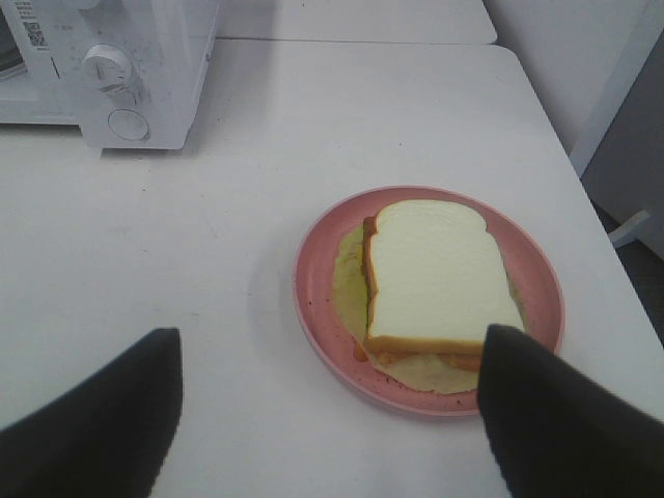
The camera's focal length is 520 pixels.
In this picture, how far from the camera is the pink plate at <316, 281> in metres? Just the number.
0.42
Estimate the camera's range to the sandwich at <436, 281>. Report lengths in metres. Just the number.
0.38
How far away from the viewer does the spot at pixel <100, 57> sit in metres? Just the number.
0.42
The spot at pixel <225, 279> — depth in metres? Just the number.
0.43
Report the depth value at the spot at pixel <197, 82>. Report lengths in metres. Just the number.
0.56
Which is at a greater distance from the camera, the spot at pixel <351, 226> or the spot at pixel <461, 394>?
spot at pixel <351, 226>
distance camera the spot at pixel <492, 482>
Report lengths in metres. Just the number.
0.33
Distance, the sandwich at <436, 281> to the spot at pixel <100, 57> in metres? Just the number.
0.32
